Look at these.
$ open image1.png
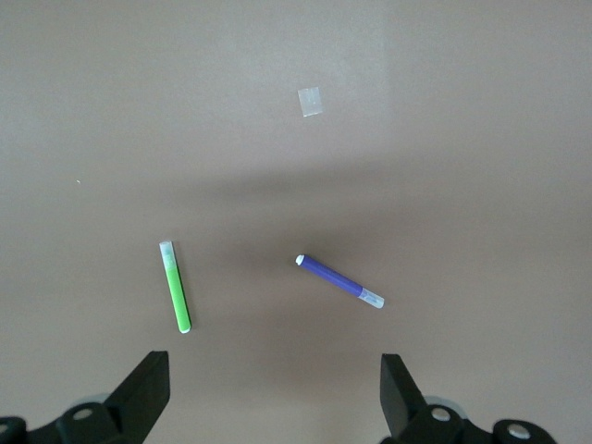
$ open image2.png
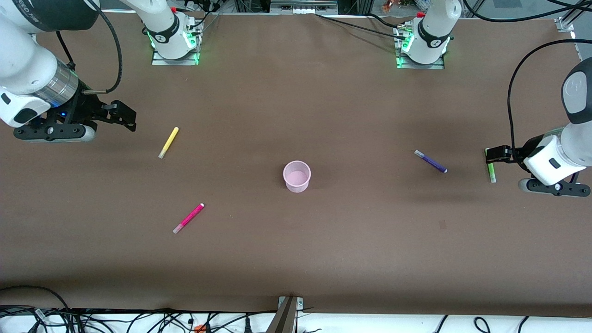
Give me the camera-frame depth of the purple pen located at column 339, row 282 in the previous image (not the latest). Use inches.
18.7
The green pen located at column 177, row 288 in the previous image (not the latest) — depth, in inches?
19.0
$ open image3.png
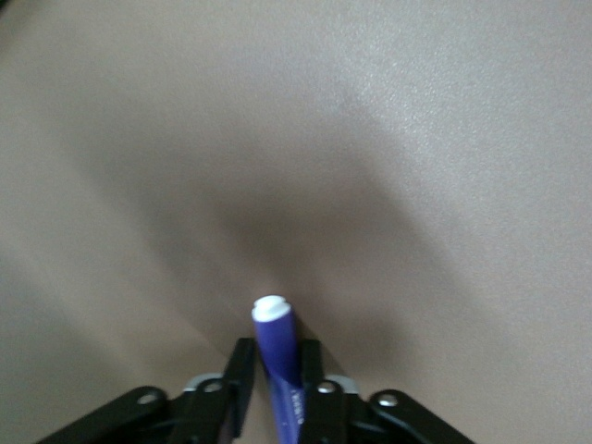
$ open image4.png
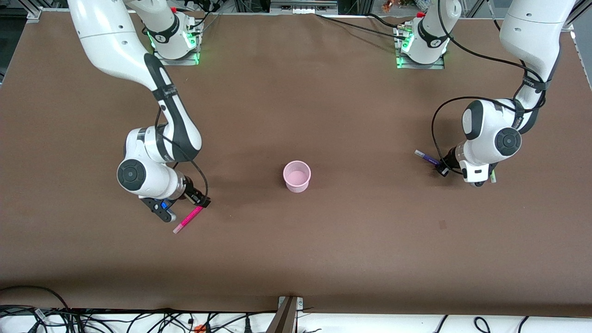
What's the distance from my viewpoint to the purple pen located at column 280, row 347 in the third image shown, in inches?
5.6
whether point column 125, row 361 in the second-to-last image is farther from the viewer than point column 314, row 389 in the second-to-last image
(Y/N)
Y
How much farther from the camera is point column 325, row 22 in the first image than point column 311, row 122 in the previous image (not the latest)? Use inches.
10.3
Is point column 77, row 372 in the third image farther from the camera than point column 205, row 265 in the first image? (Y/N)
N
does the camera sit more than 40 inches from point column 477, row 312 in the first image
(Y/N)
N
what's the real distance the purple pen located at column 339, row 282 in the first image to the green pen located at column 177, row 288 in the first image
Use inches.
8.6
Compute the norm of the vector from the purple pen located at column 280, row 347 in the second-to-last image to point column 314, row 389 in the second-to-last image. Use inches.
1.2
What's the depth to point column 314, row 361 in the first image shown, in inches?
20.4
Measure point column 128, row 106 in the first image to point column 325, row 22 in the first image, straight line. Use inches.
9.8
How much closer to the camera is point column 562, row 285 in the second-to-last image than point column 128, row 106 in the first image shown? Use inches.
11.3
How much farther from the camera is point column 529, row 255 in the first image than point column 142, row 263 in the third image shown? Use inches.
12.4
